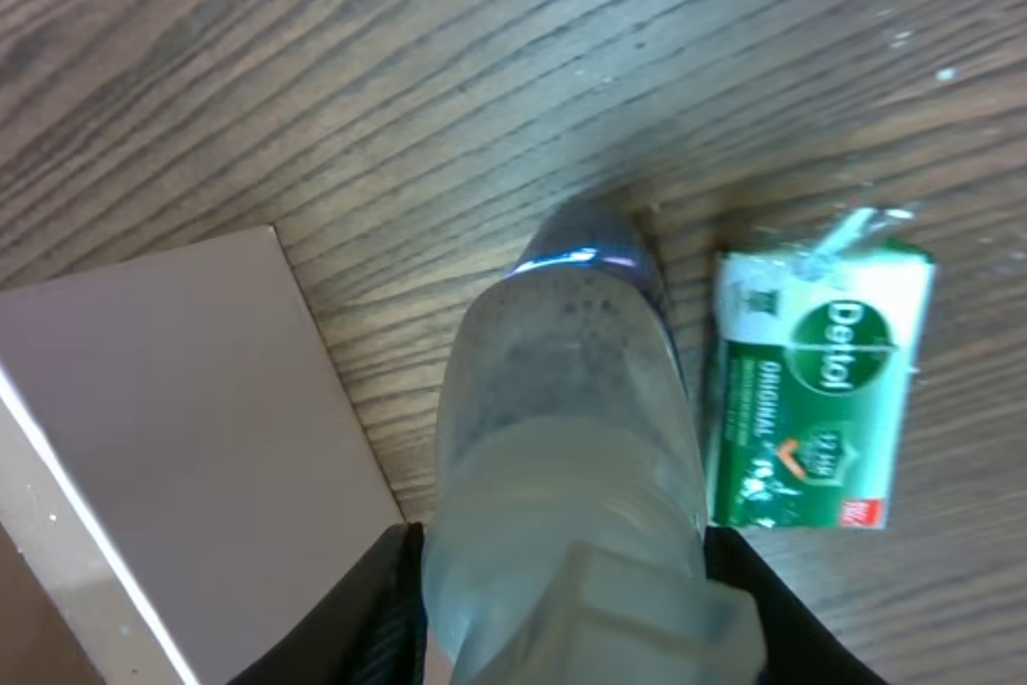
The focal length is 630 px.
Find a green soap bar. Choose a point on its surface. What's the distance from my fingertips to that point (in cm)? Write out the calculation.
Where the fingertips would meet: pixel (558, 565), depth ≈ 9.5 cm
Green soap bar: pixel (820, 337), depth ≈ 17.2 cm
Ahead = object depth - fingertip depth = 17.2 - 9.5 = 7.7 cm
Right of the fingertips ≈ 7.2 cm
Down from the fingertips ≈ -3.4 cm
Total distance = sqrt(ahead^2 + right^2 + down^2) = sqrt(7.7^2 + 7.2^2 + (-3.4)^2) = 11.1 cm
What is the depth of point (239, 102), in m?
0.20
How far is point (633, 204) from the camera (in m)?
0.20
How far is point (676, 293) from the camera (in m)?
0.20
